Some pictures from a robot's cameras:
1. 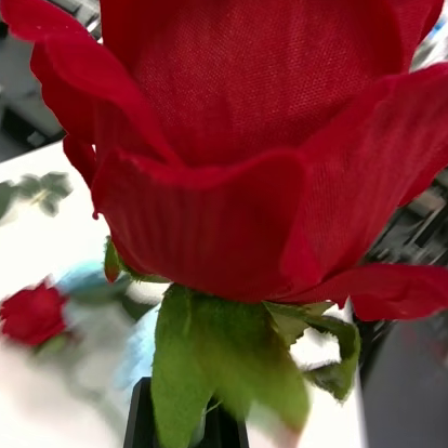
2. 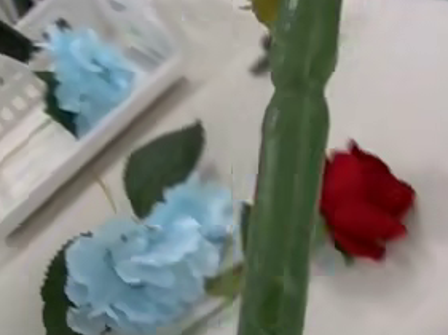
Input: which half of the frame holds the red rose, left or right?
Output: right
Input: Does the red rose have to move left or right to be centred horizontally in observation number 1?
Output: right
